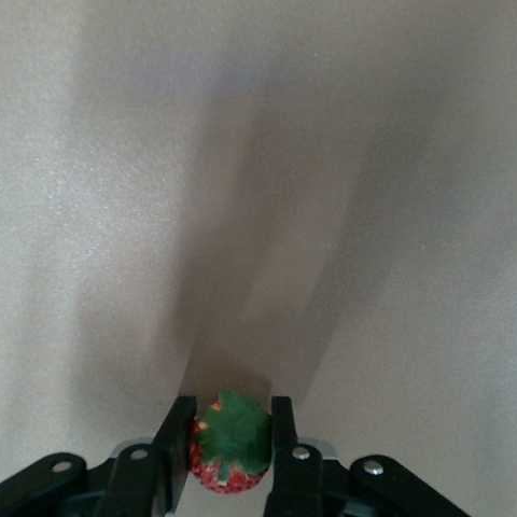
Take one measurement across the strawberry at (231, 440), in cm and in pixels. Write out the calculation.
Real size ≈ 3.2 cm
Edges: (231, 390), (231, 492)
Size in pixels = 492 - 390 = 102 px
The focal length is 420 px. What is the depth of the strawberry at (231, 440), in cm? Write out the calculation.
Distance from the camera = focal length · real size / size in pixels = 420 · 3.2 / 102 = 13.2 cm
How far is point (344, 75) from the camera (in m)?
0.128
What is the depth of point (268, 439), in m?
0.140
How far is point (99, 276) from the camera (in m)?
0.135
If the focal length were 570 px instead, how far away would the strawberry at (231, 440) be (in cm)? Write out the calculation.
Distance from the camera = focal length · real size / size in pixels = 570 · 3.2 / 102 = 17.9 cm
